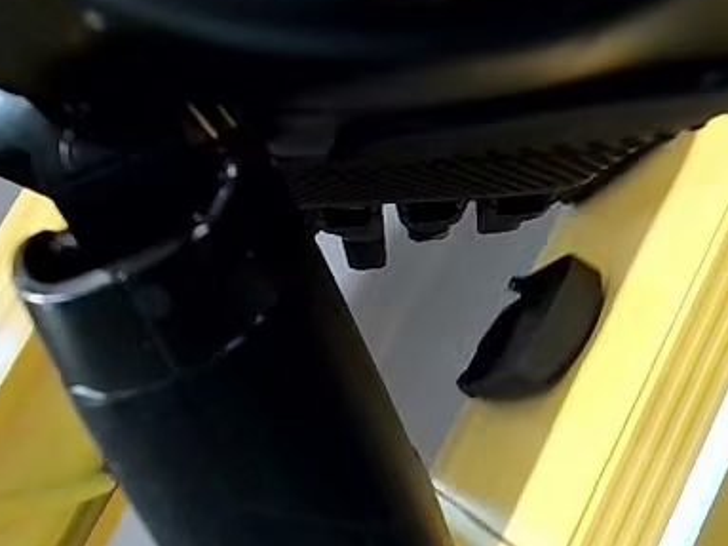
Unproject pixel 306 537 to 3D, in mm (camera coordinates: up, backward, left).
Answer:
(-28, -57, 6)

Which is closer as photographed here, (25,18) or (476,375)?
(25,18)

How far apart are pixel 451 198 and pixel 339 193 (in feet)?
0.059

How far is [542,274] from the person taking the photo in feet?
1.981

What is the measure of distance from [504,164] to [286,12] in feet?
0.111

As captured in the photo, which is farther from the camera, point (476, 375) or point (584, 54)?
point (476, 375)

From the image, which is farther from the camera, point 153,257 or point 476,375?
point 476,375

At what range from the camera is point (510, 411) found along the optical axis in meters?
0.573

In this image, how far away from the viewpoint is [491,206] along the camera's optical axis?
0.106 meters

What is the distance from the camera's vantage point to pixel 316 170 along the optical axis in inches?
2.80

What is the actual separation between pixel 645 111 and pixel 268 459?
0.050m

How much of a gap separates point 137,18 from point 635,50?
0.138 ft

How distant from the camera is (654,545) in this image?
0.338m

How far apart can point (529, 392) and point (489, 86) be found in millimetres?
523

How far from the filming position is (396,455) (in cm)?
6.2

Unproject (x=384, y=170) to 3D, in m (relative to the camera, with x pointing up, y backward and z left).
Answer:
(0.013, -0.073, -0.003)

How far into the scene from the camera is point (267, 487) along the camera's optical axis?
5.6 centimetres

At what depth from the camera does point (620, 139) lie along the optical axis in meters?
0.064

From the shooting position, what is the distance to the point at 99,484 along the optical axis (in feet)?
1.697

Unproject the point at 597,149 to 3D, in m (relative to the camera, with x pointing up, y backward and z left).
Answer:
(0.014, -0.067, -0.026)
